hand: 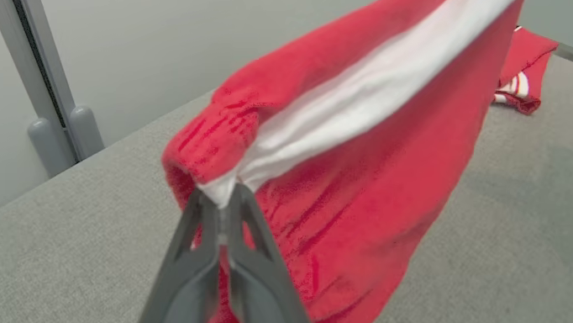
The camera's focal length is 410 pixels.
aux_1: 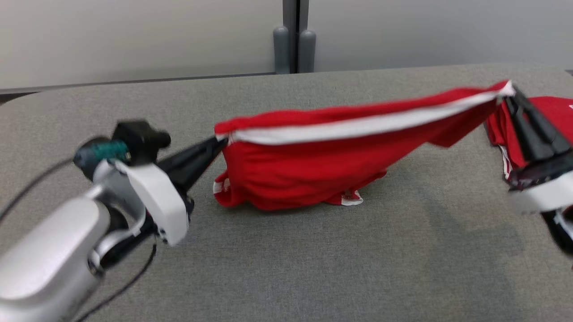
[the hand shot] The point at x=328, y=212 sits 15.4 centimeters from the camera.
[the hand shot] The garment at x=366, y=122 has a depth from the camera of 12.8 centimeters.
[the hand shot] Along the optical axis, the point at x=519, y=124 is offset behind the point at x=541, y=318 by 15.6 centimeters.
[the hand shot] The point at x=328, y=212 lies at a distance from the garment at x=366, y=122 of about 4.1 centimeters.
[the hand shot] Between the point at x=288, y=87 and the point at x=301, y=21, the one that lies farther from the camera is the point at x=301, y=21.
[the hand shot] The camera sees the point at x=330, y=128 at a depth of 12.3 centimeters.
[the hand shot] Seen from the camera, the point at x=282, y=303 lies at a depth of 7.1 centimeters.
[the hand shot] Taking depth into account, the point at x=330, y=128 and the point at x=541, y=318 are 26.8 centimeters apart.
